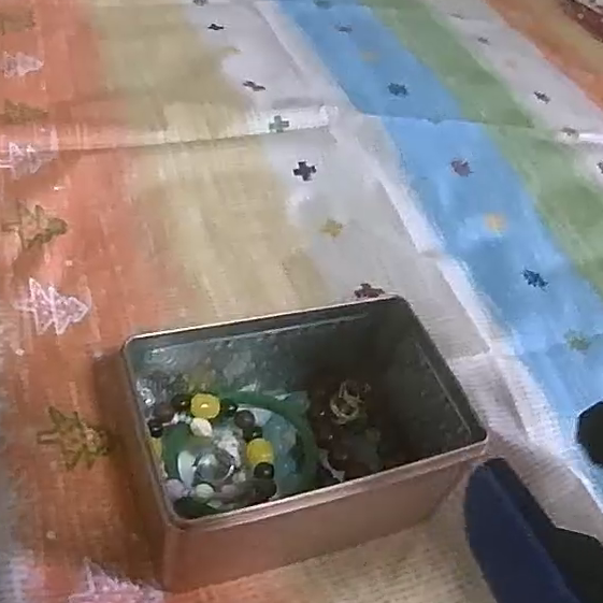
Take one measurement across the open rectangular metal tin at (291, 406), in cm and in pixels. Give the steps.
Real size: about 11.0 cm
Endpoints: (265, 316), (333, 551)
Size in the image = sqrt((333 - 265)^2 + (551 - 316)^2) = 245 px
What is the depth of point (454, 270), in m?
0.42
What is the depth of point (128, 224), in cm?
41.2
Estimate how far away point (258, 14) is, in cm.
63.0
